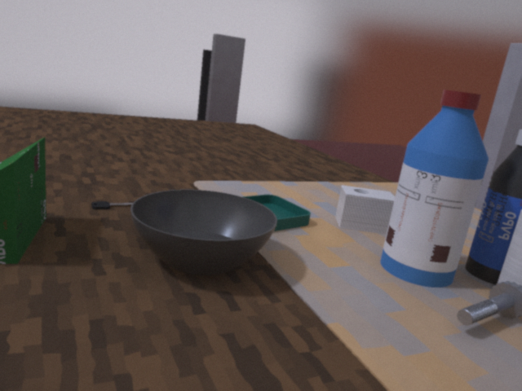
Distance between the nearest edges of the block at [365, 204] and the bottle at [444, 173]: 6 cm
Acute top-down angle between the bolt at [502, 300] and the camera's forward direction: 54 degrees
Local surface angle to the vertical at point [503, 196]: 1 degree
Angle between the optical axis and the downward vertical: 73 degrees
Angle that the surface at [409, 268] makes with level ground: 89 degrees
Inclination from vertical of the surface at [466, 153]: 32 degrees
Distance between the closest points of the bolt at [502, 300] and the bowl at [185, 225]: 15 cm
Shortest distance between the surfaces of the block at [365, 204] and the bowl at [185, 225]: 13 cm
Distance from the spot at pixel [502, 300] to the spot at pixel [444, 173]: 11 cm
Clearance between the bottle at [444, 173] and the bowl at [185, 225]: 11 cm
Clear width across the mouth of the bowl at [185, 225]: 12 cm
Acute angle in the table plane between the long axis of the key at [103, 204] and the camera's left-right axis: 26 degrees
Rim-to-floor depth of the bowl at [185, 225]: 4 cm
